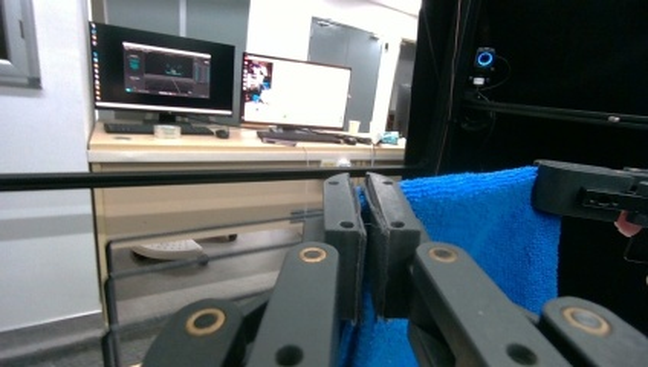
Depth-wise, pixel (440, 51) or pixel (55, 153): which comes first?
pixel (55, 153)

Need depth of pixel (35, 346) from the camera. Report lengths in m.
1.18

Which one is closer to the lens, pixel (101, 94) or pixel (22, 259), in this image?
pixel (22, 259)

